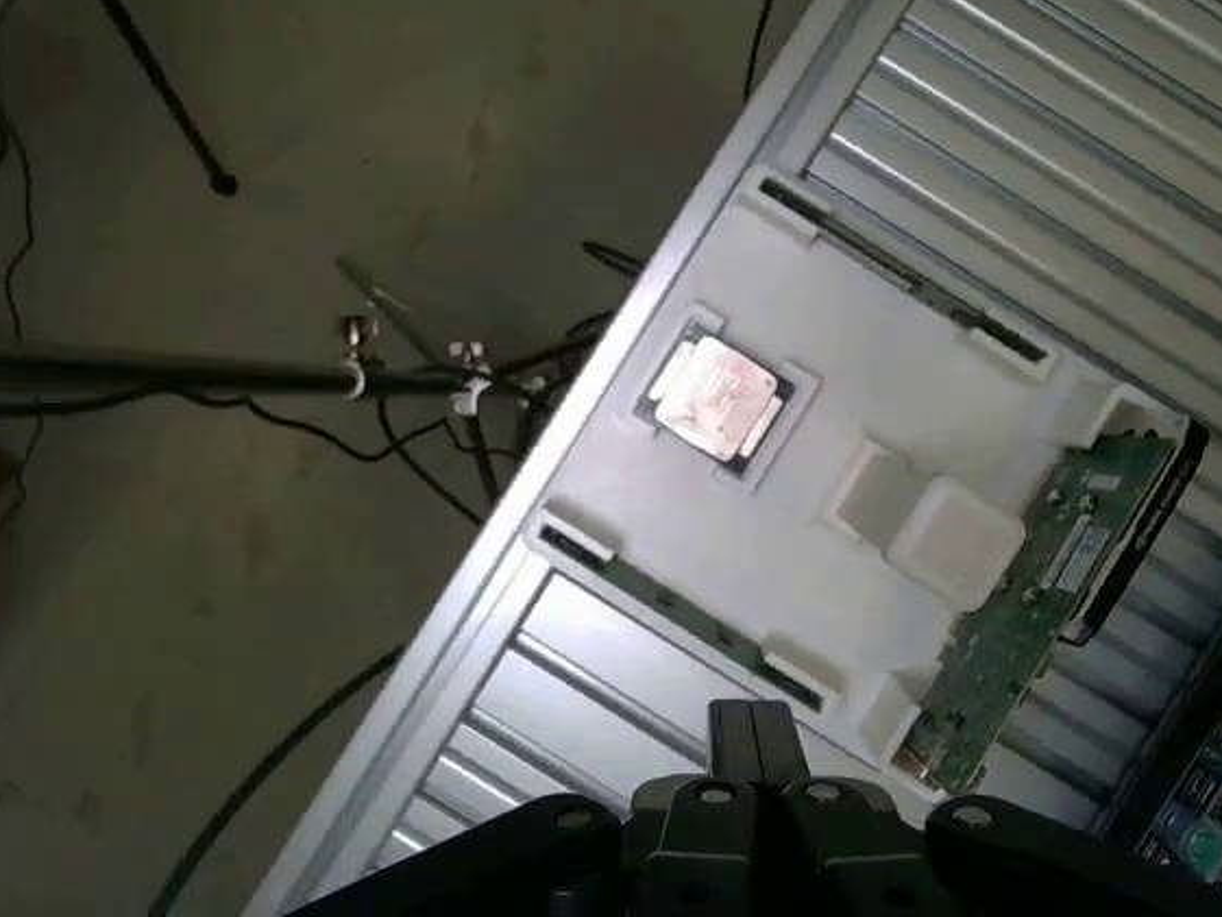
Question: Supposing the image were spun a quarter turn twice, would the CPU chip near (711,397) lie to the left or right of the ram?
Answer: right

Question: Would the NumPy slice img[:, img.shape[1] // 2:] include the ram?
Answer: yes

Question: After flipping this image so top swaps with bottom, is the stand near (190,380) on the right or left?
Answer: left

Question: After a left-right mirror of this image, would the part of the stand near (190,380) sit in the right or left half?
Answer: right

Question: For a grab at the centre of this view, which way should the robot correct to get the white moulded tray near (863,338), right or left?
Answer: right

